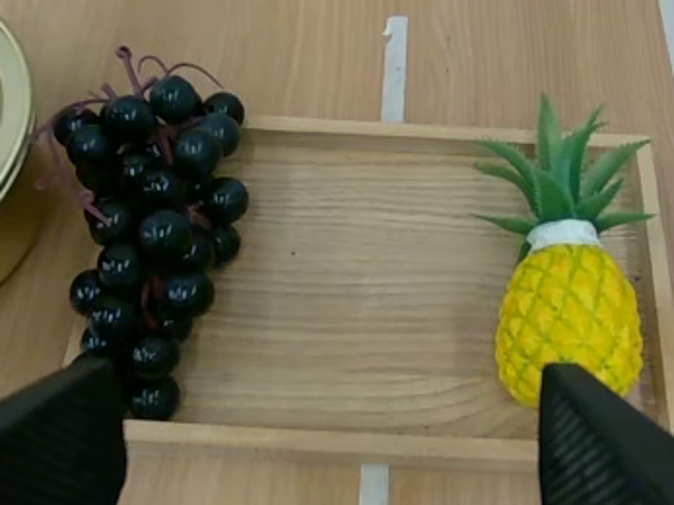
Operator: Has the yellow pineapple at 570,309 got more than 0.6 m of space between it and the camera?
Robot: No.
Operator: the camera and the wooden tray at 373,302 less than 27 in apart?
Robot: Yes.
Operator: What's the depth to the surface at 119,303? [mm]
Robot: 312 mm, roughly.
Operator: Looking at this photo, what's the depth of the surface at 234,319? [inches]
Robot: I'd estimate 13.9 in.
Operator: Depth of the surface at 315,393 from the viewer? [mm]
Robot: 337 mm from the camera.
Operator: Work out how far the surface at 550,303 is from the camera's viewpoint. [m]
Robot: It's roughly 0.287 m from the lens.
